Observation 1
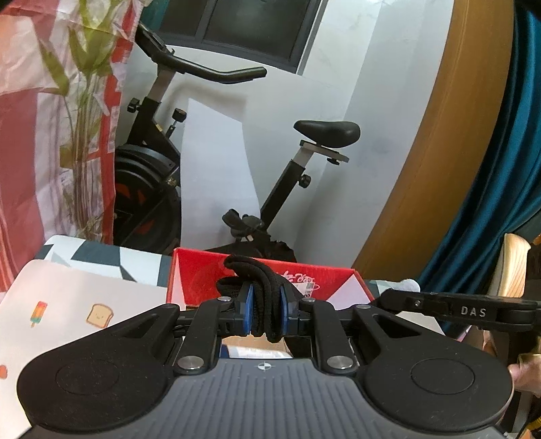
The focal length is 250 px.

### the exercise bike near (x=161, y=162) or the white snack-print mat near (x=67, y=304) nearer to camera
white snack-print mat

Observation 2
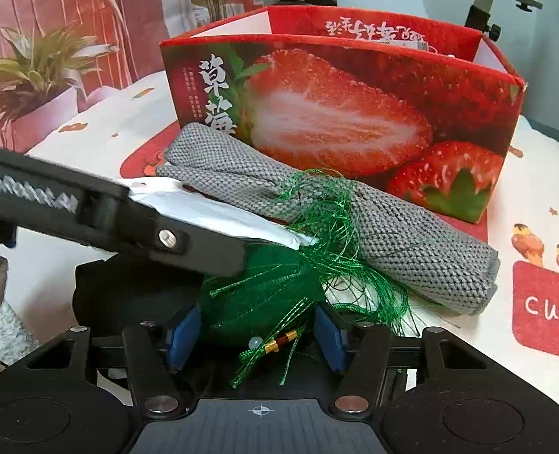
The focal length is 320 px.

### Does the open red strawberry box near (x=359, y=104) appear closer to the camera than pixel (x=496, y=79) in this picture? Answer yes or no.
No

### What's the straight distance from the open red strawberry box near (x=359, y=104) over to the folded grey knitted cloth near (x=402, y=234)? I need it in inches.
4.0

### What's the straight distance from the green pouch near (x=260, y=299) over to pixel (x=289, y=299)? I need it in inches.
0.5

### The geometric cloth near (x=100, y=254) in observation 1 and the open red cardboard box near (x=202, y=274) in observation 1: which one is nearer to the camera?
open red cardboard box

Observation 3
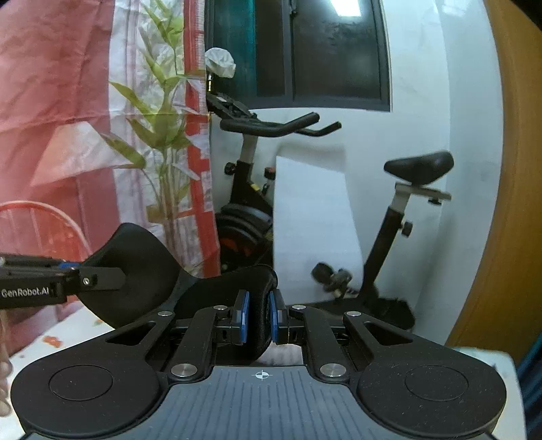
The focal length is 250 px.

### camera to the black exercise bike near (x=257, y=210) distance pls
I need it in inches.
39.8

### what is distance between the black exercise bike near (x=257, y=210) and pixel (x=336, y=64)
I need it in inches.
33.9

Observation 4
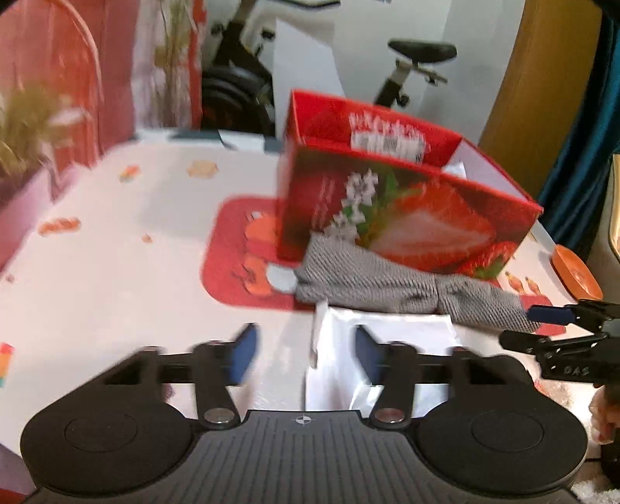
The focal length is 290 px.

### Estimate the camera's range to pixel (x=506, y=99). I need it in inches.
23.6

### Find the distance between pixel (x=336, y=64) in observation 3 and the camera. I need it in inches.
40.0

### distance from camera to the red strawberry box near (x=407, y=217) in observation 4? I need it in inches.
10.6

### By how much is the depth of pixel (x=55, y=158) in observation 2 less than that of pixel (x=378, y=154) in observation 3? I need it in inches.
23.2

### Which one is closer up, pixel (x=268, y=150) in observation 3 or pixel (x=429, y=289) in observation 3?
pixel (x=429, y=289) in observation 3

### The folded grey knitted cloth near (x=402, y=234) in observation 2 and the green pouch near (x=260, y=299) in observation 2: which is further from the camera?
folded grey knitted cloth

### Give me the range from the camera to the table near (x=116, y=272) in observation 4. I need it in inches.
9.7

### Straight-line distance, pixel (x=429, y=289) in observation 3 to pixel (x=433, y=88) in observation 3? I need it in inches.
35.0

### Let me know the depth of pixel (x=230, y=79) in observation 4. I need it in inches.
32.8

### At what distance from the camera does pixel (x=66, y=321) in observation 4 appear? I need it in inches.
7.6

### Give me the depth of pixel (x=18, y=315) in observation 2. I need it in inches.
7.8

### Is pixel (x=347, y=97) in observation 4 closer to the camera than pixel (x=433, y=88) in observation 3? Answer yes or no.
No

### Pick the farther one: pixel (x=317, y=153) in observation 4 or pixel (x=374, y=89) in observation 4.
pixel (x=374, y=89) in observation 4

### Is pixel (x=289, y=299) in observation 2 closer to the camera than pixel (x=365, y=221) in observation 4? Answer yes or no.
Yes

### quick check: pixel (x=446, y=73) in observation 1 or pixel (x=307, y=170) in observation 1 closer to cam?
pixel (x=446, y=73) in observation 1

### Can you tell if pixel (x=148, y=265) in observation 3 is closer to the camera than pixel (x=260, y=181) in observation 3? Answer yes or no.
Yes

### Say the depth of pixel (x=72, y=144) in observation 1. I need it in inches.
16.9

